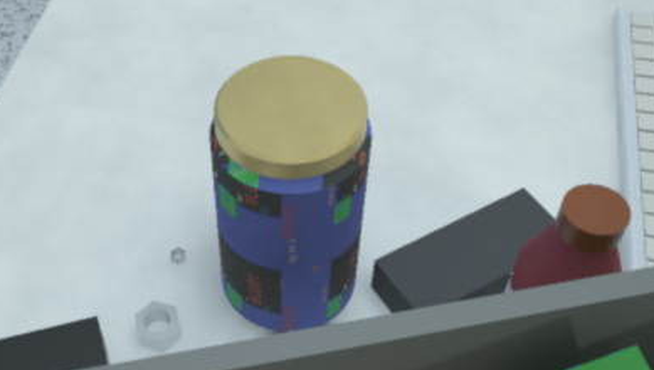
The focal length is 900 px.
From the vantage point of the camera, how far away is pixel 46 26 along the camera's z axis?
2.384 ft

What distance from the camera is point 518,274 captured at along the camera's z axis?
446 mm

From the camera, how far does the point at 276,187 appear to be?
44.1 cm

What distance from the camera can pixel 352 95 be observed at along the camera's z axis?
460mm

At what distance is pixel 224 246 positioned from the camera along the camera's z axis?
0.51m

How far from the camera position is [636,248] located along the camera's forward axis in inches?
22.85
